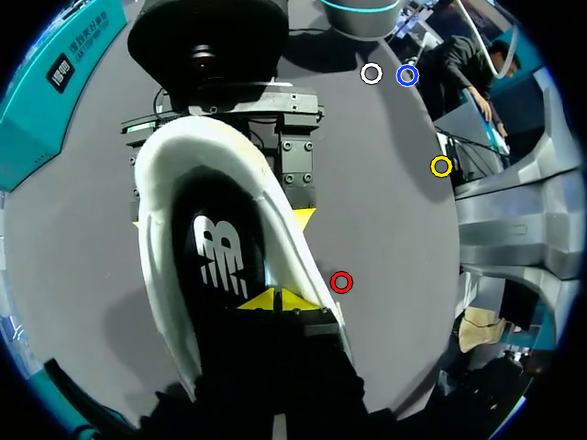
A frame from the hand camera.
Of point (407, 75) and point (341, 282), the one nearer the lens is point (341, 282).
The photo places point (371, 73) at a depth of 9 inches.
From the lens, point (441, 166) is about 10 inches away.
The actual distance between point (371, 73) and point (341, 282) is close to 12 inches.
